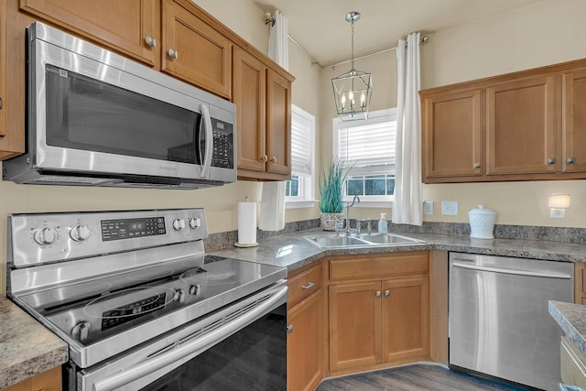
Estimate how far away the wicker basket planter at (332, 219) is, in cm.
288.9
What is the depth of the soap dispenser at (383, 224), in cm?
276.8
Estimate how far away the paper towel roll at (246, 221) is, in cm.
194.8
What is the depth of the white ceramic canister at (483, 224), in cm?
235.7
